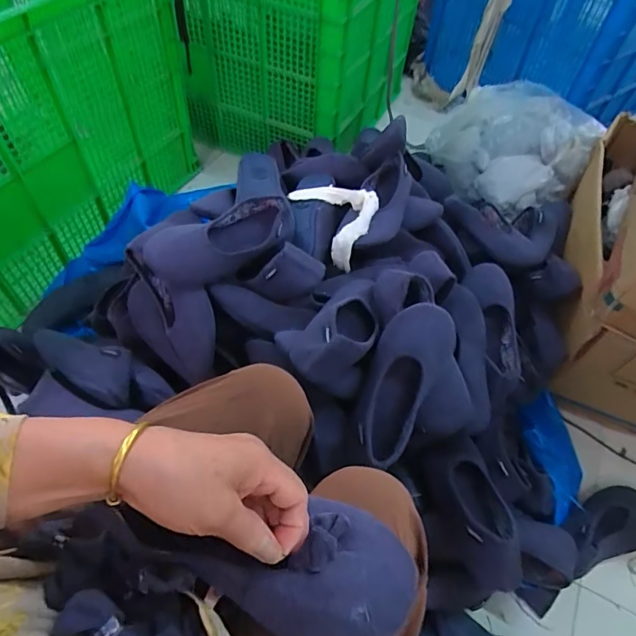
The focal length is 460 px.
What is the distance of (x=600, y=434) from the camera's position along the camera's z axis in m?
0.947

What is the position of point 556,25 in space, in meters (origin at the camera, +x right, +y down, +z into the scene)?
(0.734, -0.901, 1.401)

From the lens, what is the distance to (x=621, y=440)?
0.942 m

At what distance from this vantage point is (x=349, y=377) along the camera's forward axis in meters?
0.638

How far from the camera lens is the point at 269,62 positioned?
117.1cm

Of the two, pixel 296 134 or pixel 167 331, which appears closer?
pixel 167 331

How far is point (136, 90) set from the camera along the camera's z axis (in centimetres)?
109.1

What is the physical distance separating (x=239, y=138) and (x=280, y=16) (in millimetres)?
421

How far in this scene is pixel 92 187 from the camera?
1.071 metres

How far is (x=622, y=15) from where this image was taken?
1.224 m

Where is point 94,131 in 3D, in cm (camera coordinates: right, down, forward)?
(-49.8, -41.6, 101.4)

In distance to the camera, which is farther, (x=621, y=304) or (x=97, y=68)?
(x=97, y=68)

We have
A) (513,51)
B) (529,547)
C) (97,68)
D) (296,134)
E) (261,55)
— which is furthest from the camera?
(513,51)

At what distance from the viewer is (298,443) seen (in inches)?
19.08

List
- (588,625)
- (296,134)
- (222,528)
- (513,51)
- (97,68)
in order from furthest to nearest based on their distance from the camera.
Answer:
(513,51) > (296,134) > (97,68) > (588,625) > (222,528)

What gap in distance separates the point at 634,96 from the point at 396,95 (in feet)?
2.749

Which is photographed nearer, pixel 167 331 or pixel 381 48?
pixel 167 331

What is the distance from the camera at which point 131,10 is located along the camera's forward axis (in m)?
0.966

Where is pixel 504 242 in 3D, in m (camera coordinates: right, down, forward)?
(0.416, -0.168, 1.013)

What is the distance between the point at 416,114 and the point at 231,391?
1.455 m

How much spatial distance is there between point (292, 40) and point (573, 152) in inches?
30.05

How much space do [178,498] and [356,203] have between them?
0.631m

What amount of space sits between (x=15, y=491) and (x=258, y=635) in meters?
0.201
